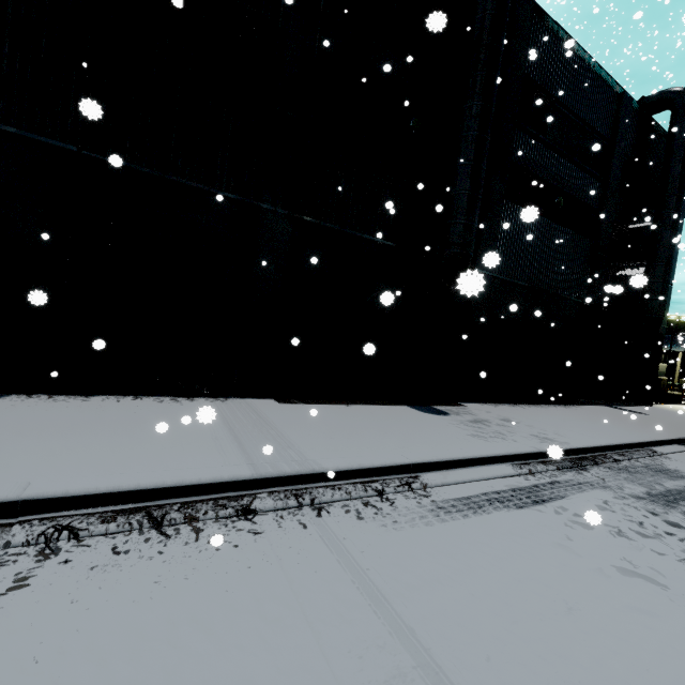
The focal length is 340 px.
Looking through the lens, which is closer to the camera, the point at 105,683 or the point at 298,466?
the point at 105,683

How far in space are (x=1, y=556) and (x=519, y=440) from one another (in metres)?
9.01

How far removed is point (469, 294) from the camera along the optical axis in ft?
5.77

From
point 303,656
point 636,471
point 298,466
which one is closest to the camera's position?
point 303,656

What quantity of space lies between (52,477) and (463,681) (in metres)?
4.39

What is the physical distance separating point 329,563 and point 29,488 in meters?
3.14

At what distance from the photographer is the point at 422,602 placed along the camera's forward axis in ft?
10.0

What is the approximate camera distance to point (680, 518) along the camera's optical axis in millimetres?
5660

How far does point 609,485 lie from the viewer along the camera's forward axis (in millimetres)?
6789

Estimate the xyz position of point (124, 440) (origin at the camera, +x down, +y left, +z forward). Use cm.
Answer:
(146, 324, 509)

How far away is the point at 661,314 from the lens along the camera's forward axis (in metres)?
16.4

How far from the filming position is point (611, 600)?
341cm

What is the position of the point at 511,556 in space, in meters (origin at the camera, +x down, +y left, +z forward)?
(2.46, -1.94, 3.94)

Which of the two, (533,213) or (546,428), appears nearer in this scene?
(533,213)

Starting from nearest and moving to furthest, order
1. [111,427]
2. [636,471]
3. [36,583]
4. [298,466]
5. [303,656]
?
[303,656] → [36,583] → [298,466] → [111,427] → [636,471]

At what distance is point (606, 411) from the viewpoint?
15.8 meters

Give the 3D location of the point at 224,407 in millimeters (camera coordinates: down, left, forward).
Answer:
(1453, 2653, 7684)

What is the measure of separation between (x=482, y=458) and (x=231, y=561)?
16.7 ft

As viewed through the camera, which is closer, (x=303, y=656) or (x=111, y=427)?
(x=303, y=656)

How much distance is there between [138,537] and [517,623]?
361cm

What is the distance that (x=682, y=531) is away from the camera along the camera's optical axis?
519 cm

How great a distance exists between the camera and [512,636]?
283cm

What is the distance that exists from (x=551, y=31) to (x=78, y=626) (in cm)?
2068
